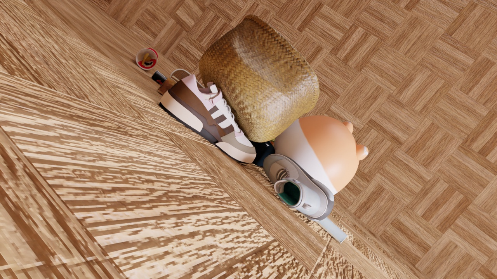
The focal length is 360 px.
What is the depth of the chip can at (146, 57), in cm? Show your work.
Edges: (135, 58), (158, 58)
Actual size across the view ≈ 8.1 cm
Size in pixels = 158 - 135 = 23 px
Depth = focal length × actual size / size in pixels = 360 × 8.1 / 23 = 126.8 cm
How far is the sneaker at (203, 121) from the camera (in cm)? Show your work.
Edges: (164, 93), (256, 156)
Actual size across the view ≈ 27.4 cm
Size in pixels = √((256 - 164)² + (156 - 93)²) = 112 px
Depth = focal length × actual size / size in pixels = 360 × 27.4 / 112 = 88.1 cm
